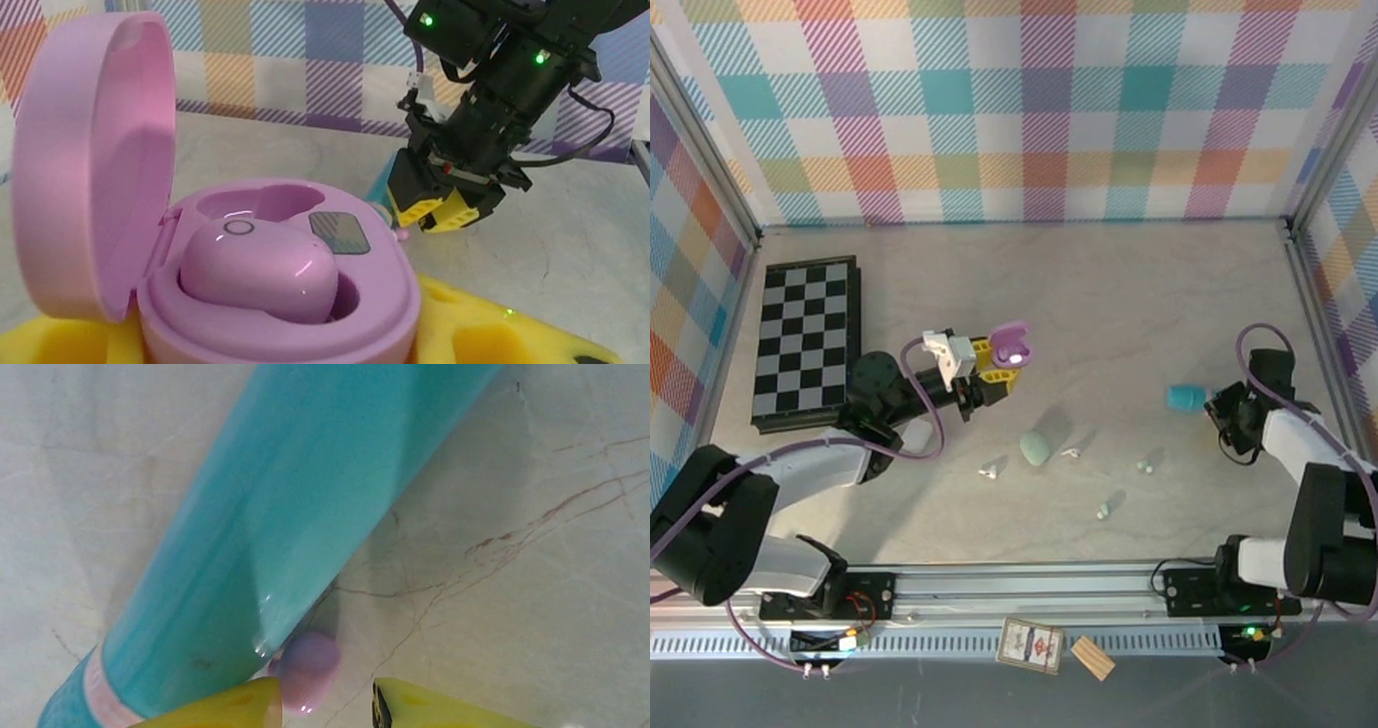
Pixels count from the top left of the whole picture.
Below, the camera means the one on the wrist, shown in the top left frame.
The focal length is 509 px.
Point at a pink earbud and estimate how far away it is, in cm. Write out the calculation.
Pixel: (259, 274)
Opposite edges: (184, 247), (336, 282)
Size in the image = sqrt((336 - 184)**2 + (282 - 247)**2) = 156 px
True size ~ 2.1 cm
Distance from the camera = focal length * true size / size in the image = 509 * 2.1 / 156 = 6.9 cm
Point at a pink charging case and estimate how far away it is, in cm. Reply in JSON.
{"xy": [271, 319], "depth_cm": 5.9}
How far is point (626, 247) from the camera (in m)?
0.454
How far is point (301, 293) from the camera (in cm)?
6.2
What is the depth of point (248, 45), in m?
0.802
